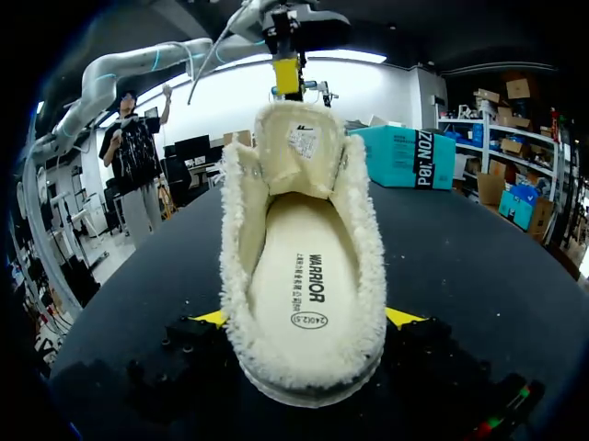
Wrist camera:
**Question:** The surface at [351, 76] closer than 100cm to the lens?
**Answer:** nope

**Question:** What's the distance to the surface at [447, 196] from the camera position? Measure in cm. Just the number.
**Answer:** 37.0

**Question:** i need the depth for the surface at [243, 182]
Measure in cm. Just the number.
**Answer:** 10.3

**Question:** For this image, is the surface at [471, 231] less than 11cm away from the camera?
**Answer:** nope

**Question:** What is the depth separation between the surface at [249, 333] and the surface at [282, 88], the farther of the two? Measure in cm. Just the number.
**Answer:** 9.0

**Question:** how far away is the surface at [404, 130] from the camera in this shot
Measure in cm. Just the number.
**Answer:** 34.4

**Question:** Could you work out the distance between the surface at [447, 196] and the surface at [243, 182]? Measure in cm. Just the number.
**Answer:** 46.5

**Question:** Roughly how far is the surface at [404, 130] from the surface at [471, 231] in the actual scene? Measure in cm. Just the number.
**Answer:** 26.6

